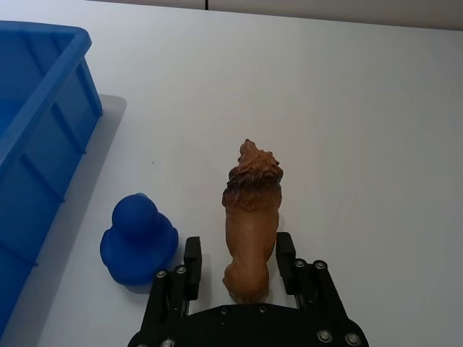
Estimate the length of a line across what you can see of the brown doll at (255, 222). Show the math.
Physical size ≈ 3.1 cm
Edges: (226, 219), (277, 225)
Size in the image = sqrt((277 - 226)^2 + (225 - 219)^2) = 51 px
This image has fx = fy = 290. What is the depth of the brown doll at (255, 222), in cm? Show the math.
Distance from the camera = focal length * physical size / size in the image = 290 * 3.1 / 51 = 17.6 cm
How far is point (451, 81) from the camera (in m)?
0.340
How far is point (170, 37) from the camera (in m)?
0.365
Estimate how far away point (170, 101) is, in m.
0.290
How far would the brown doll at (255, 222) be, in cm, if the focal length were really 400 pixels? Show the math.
Distance from the camera = focal length * physical size / size in the image = 400 * 3.1 / 51 = 24.3 cm
